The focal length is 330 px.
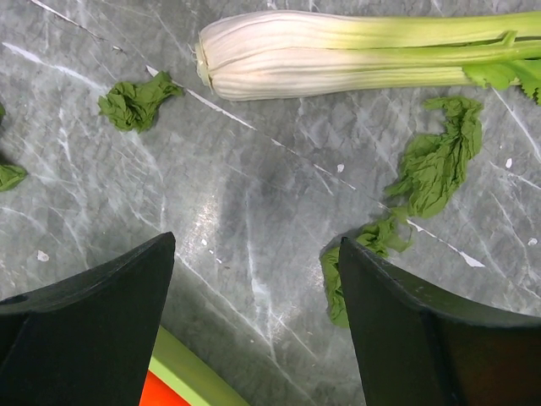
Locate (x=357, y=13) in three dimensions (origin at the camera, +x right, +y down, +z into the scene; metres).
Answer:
(0.070, -0.153, 0.262)

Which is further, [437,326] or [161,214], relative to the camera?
[161,214]

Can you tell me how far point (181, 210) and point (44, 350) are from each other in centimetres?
21.1

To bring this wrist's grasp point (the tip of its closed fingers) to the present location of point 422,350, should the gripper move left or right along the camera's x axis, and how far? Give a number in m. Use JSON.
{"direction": "right", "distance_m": 0.037}

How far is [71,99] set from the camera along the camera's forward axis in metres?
0.263

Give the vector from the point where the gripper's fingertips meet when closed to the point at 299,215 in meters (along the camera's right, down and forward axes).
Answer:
(0.031, -0.009, 0.125)

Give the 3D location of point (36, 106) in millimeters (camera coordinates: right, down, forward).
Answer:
(-187, -79, 263)

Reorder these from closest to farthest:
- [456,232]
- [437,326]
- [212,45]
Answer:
[437,326], [212,45], [456,232]

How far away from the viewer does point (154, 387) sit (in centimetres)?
21.1

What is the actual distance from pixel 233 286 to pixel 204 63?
0.571ft

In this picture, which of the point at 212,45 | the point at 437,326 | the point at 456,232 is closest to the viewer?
the point at 437,326

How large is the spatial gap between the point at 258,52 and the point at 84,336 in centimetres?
19.9

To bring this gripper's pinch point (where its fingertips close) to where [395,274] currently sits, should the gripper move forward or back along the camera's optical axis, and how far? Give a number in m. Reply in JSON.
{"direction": "back", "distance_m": 0.050}

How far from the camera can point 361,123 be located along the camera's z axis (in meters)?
0.269

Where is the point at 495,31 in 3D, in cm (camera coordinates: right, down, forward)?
(16.4, -12.6, 23.7)

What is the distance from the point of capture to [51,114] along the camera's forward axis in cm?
26.3

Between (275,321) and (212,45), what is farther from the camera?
(275,321)

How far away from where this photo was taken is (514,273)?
28.3cm

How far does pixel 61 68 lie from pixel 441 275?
0.357 metres

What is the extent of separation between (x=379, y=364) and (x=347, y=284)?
1.67 inches

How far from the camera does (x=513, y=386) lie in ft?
0.153

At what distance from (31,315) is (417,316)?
0.076m

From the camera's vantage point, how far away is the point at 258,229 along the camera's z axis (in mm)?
275

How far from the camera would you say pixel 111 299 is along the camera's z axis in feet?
0.297

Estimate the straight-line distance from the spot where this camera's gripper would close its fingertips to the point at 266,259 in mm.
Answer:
131

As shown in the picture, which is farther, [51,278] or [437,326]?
[51,278]

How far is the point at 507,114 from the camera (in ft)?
0.889
